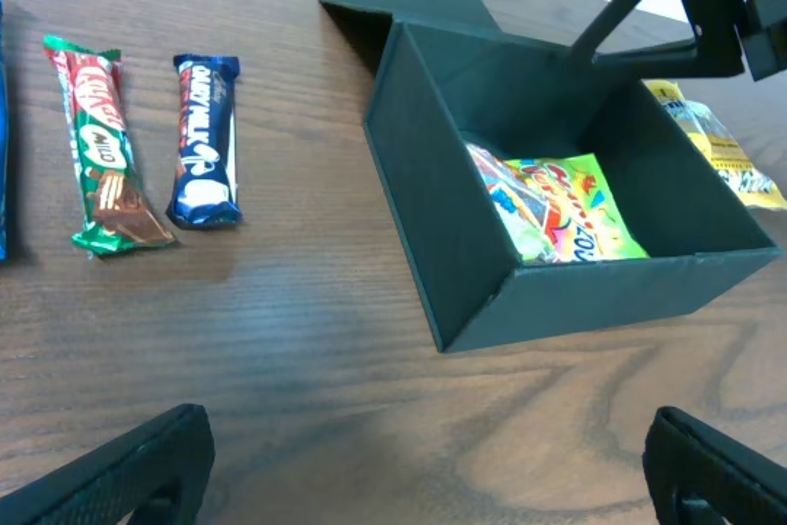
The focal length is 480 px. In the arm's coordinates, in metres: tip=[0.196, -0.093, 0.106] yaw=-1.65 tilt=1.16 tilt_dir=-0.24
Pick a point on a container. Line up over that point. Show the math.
Container: pixel (611, 299)
Going straight down, the gripper lands: below the picture
Error right in the picture ≈ 0.130 m
Error up in the picture ≈ 0.107 m
Picture right, in the arm's axes = (cos(yaw), sin(yaw)) = (cos(-1.65), sin(-1.65)) = (-0.079, -0.997)
Picture up, in the arm's axes = (-sin(yaw), cos(yaw)) = (0.997, -0.079)
Move = error right * picture right + error up * picture up = 0.130 * (-0.079, -0.997) + 0.107 * (0.997, -0.079) = (0.096, -0.138) m
Goal = tip + move = (0.196, -0.093) + (0.096, -0.138) = (0.292, -0.231) m
Distance to move = sqrt(0.096^2 + (-0.138)^2) = 0.168 m
Already lined up (within 0.02 m)? 0.168 >= 0.02, so no
